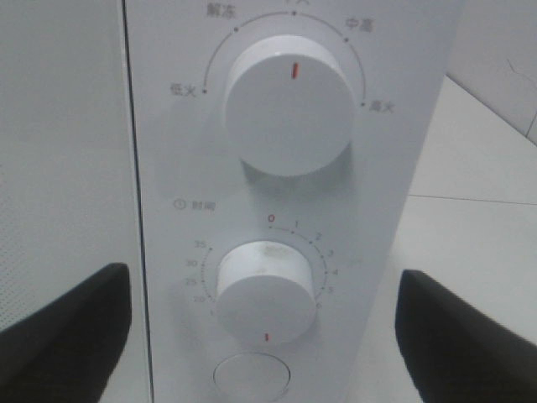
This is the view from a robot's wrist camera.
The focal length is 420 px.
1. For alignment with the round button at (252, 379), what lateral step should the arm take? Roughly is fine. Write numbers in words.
Left eleven millimetres.
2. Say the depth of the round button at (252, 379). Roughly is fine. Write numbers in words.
One hundred ninety-two millimetres.
